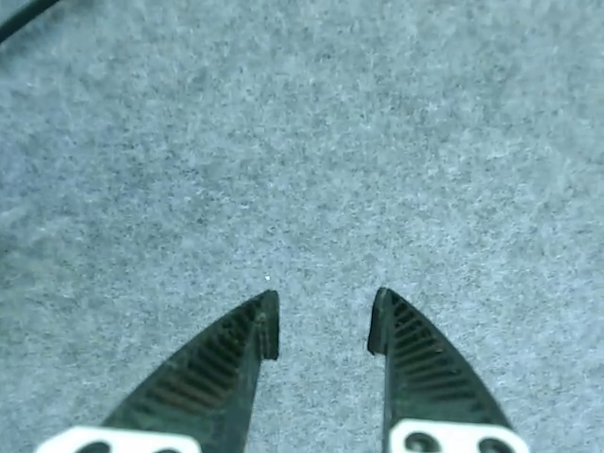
Please report the distance between the lens and point (x=417, y=86). In centimeters, please.
=> 18.2
what is distance of point (x=487, y=71) to the camera
In centimeters, please.
=> 18.5
Find the distance between point (x=487, y=71) and point (x=350, y=141). In centimeters, please.
=> 6.7
How far into the scene is point (x=413, y=114), counting from the camera? In centimeters, please.
=> 18.4
For this image, determine the depth of point (x=154, y=110). In centimeters, please.
=> 16.9
the depth at point (x=388, y=245)? In centimeters, please.
=> 19.5
What's the camera's distance to point (x=47, y=252)? In centimeters, please.
=> 17.3
